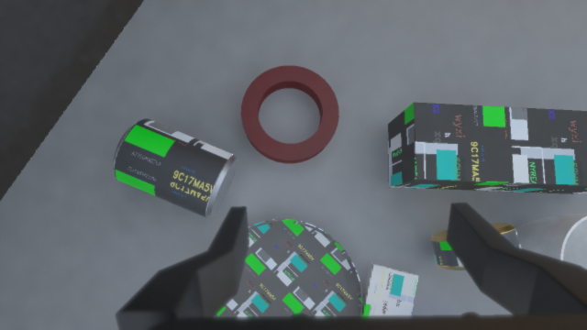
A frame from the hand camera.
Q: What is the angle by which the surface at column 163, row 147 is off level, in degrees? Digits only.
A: 20
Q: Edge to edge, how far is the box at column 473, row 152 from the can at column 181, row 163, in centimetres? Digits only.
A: 18.0
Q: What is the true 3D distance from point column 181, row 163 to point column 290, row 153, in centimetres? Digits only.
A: 12.3
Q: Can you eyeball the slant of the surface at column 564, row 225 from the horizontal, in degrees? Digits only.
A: 89
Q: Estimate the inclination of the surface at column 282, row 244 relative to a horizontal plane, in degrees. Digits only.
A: 0
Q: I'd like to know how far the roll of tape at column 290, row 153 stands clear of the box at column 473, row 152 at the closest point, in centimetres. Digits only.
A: 6.6
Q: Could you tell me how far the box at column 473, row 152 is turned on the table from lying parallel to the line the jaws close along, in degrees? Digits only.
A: 3
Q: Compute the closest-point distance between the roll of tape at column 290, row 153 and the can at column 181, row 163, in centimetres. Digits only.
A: 2.6
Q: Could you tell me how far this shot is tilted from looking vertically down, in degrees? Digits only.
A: 9
